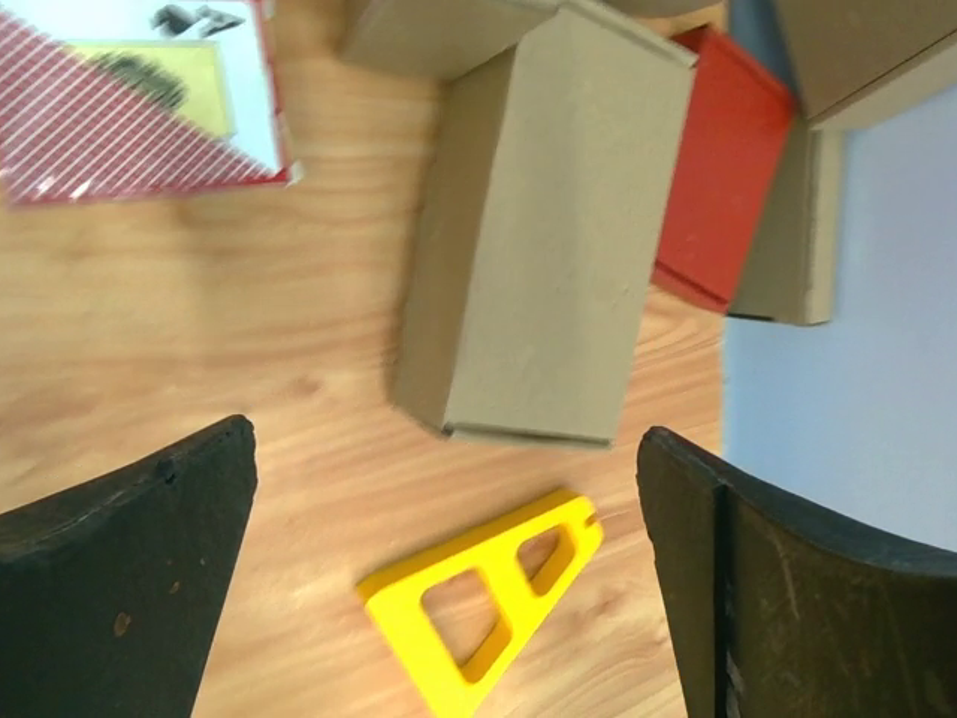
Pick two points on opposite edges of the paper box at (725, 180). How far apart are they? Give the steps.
Physical size ~ 14.2 cm
Endpoints: (713, 310), (739, 46)
Size in the image = sqrt((739 - 713)**2 + (310 - 46)**2) = 265 px
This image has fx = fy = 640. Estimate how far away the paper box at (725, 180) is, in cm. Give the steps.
Distance = focal length * physical size / size in the image = 640 * 14.2 / 265 = 34.3 cm
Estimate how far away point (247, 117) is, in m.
0.227
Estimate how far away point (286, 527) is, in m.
0.278
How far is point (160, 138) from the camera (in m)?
0.215
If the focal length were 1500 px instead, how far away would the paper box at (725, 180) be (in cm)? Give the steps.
Distance = focal length * physical size / size in the image = 1500 * 14.2 / 265 = 80.4 cm
